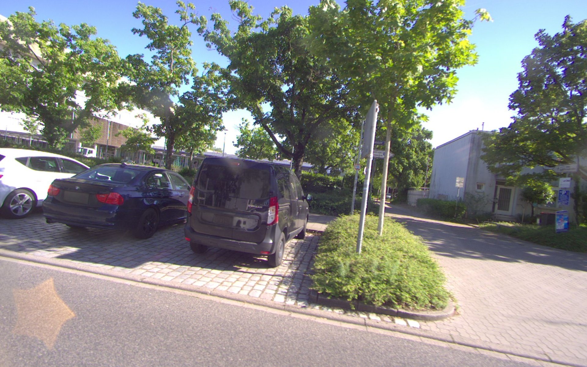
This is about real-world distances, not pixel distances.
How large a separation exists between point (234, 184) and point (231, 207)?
37 cm

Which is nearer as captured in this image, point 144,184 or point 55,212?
point 55,212

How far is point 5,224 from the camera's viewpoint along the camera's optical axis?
6.22m

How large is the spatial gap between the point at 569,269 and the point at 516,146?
10696 mm

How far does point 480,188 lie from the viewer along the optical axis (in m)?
22.5

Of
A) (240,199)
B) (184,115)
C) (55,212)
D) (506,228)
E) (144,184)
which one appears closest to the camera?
(240,199)

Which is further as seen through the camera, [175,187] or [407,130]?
[175,187]

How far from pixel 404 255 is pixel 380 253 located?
428 millimetres

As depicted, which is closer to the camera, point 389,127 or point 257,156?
point 389,127

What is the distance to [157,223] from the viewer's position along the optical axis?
6588mm

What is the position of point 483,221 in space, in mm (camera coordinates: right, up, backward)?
(12943, -1965, -20683)

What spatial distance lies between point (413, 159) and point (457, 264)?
37821mm

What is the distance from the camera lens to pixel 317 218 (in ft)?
39.0

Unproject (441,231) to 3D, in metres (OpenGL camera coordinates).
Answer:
(6.65, -1.71, -13.68)

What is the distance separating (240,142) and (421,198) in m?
21.4

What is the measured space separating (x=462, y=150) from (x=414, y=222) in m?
10.3

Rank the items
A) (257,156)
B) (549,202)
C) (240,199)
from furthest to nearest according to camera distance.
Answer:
(257,156) > (549,202) > (240,199)

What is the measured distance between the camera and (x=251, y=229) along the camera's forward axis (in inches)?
192

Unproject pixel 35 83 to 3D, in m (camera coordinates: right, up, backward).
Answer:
(-14.05, 5.67, -16.37)

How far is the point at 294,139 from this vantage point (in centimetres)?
1413

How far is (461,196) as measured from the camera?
22851 millimetres

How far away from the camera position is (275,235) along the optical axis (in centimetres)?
492

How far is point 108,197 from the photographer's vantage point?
5.38 m
